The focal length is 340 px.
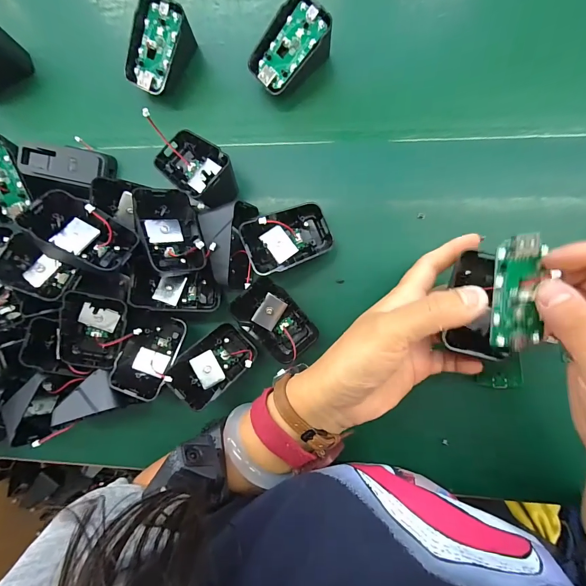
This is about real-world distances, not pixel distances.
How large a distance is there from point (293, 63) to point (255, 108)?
52 millimetres

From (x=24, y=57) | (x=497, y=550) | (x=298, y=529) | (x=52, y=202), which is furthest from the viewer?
(x=24, y=57)

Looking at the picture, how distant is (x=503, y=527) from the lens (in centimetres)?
21.3

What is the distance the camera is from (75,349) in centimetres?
28.7

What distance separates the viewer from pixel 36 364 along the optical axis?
0.283 m

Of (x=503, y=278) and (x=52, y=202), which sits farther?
(x=52, y=202)

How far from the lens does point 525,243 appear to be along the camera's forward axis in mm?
185

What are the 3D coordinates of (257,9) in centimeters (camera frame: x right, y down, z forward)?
(-3.2, -25.7, 31.5)

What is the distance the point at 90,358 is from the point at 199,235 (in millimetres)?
144

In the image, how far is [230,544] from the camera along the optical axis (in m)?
0.152

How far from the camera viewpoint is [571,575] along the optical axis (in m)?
0.198

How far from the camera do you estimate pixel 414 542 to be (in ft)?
0.566

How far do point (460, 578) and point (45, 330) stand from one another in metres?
0.333

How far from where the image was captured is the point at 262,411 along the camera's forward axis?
0.228 m

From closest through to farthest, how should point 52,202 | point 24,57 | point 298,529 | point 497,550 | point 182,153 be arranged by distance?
point 298,529 → point 497,550 → point 52,202 → point 182,153 → point 24,57

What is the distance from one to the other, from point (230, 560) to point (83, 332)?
0.729 ft

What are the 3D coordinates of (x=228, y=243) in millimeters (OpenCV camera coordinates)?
(-49, -37, 259)

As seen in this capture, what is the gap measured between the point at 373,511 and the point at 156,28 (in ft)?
1.287

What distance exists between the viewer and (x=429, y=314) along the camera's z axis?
0.173 meters

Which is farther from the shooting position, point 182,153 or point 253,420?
point 182,153

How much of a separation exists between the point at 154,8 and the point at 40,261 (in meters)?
0.229

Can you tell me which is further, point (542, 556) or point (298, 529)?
point (542, 556)

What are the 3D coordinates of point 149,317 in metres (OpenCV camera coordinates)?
(-0.125, 0.022, 0.297)
